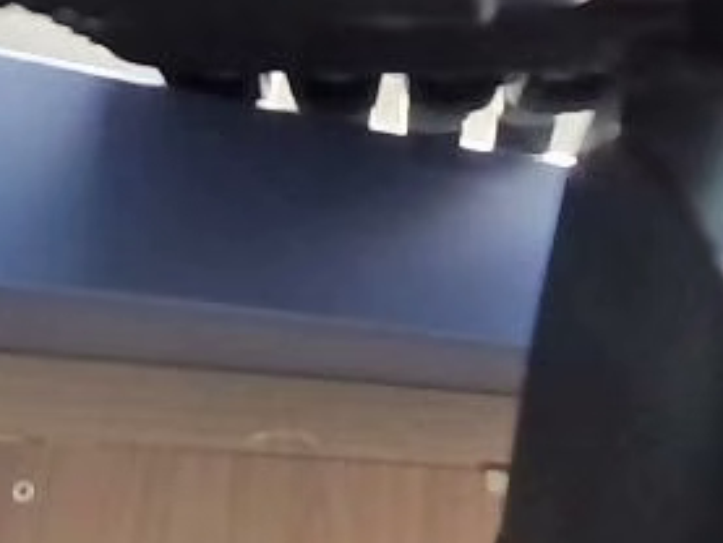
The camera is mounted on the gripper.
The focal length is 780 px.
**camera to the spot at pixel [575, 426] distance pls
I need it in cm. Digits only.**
5.9

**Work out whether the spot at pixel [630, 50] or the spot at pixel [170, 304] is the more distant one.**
spot at pixel [170, 304]

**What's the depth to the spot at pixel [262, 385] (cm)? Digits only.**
13.2

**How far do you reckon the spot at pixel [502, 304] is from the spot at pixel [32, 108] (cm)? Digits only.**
5.9

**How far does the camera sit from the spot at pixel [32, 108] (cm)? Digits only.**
8.9

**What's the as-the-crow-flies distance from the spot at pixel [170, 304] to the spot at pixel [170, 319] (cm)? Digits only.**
0.7

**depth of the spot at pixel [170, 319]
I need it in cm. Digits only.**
9.3

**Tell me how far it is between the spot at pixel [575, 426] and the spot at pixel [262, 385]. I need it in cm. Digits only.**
8.0

